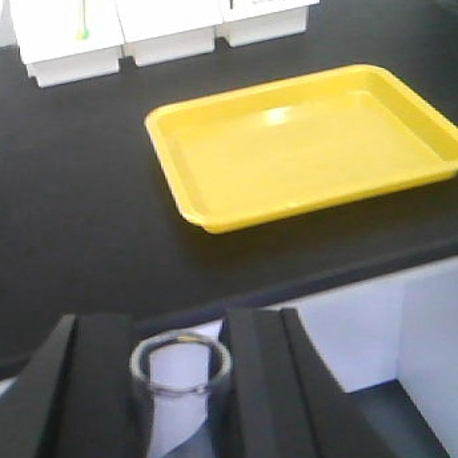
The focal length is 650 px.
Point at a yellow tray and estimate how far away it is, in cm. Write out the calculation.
Pixel: (274, 151)
Edges: (166, 175), (435, 111)
Apparent size = √((435 - 166)² + (175 - 111)²) = 277 px
Physical size ≈ 32.7 cm
Distance from the camera = focal length · physical size / apparent size = 650 · 32.7 / 277 = 76.7 cm
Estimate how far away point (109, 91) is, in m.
0.98
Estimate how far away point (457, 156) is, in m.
0.71
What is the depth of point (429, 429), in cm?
131.2
